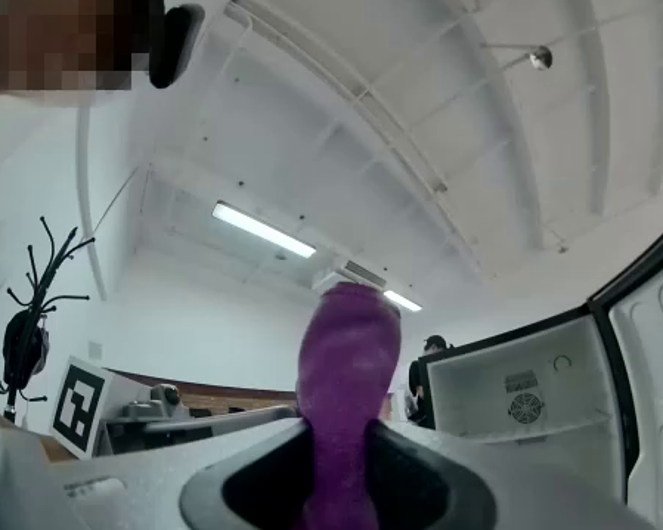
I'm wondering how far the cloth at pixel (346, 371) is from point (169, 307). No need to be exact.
I'd say 3.70 meters.
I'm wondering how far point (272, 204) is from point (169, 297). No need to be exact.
I'd say 2.06 meters.
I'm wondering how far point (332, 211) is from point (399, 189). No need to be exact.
I'd say 0.91 meters.
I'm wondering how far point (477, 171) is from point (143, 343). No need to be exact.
I'd say 4.89 meters.
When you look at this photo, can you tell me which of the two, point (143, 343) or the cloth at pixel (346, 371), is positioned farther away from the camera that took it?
I think point (143, 343).
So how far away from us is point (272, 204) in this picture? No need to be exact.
Somewhere near 2.94 meters.
